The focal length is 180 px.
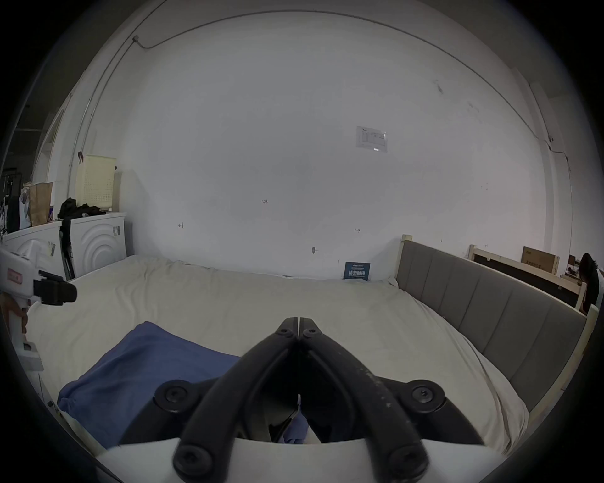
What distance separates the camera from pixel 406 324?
0.590 metres

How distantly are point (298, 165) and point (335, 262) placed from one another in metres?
0.665

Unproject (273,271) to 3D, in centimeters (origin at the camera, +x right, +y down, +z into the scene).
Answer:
(-19.0, 19.6, 115.4)

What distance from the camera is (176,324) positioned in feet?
1.550

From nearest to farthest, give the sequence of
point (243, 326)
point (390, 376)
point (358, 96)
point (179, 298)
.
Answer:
point (390, 376)
point (243, 326)
point (179, 298)
point (358, 96)

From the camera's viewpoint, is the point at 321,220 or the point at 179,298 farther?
the point at 321,220

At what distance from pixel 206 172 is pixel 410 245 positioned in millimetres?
1401

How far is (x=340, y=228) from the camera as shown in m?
1.112

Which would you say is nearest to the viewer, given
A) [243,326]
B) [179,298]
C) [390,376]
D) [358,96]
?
[390,376]

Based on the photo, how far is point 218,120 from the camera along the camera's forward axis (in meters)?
0.983

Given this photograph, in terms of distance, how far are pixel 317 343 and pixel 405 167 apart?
132.5 centimetres

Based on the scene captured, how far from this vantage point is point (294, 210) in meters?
1.095

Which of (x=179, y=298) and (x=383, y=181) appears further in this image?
(x=383, y=181)

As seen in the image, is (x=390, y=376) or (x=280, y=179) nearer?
(x=390, y=376)

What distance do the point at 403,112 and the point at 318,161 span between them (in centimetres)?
80.8

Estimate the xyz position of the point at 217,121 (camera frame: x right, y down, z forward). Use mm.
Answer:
(-598, -851, 986)

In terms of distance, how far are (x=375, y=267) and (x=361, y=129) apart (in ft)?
3.101

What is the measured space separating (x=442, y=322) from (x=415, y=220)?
789 millimetres

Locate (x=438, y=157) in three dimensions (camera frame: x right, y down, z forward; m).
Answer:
(1.059, -0.654, 1.016)

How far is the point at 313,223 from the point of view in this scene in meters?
1.107

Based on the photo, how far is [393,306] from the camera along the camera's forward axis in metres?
0.742

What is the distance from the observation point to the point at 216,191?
3.518 feet

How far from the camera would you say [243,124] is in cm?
99.5
